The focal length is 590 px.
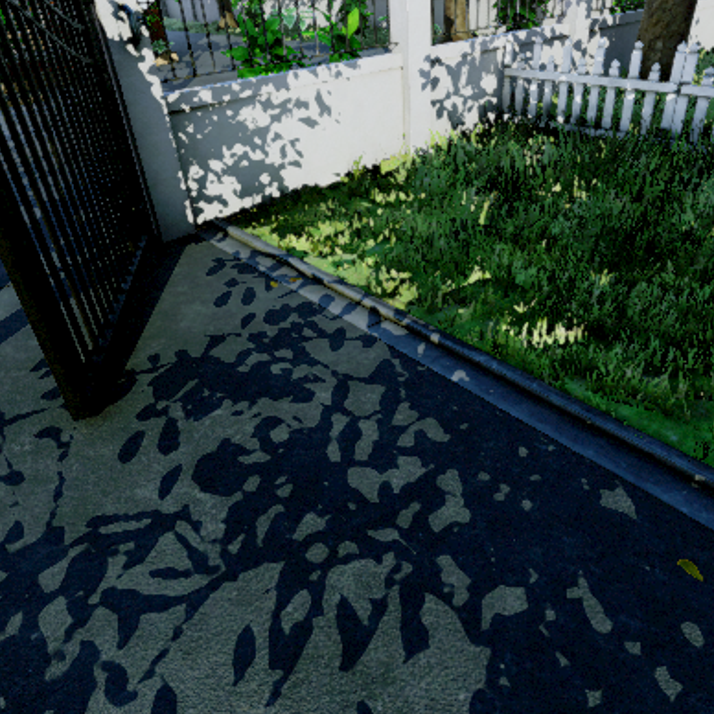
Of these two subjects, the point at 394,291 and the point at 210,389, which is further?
the point at 394,291

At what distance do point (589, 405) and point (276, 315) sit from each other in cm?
231

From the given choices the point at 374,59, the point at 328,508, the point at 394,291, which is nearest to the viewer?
the point at 328,508

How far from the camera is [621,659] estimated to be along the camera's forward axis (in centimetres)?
210

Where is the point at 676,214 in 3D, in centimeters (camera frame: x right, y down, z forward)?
(272, -121, 487)

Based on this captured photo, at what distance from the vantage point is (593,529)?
259 cm

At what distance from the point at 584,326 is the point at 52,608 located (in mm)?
3427

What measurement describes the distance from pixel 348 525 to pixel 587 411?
4.81ft

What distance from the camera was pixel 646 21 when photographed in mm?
8133

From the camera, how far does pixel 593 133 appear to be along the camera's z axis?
716cm

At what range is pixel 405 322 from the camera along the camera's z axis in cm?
411

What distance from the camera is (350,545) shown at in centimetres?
262

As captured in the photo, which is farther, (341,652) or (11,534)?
(11,534)

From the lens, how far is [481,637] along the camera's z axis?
2214 millimetres

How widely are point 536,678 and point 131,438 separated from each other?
238cm

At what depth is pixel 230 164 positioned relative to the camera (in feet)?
19.8

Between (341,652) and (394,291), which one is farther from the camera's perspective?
(394,291)

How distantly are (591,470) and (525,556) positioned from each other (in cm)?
67

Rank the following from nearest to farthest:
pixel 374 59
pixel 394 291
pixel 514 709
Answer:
pixel 514 709 → pixel 394 291 → pixel 374 59

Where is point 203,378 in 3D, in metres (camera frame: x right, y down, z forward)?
(-0.97, 0.13, 3.80)

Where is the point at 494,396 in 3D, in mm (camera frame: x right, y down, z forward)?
(815, 233, 3441)

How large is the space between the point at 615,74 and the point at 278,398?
19.2 ft

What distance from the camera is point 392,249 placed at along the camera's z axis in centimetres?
533
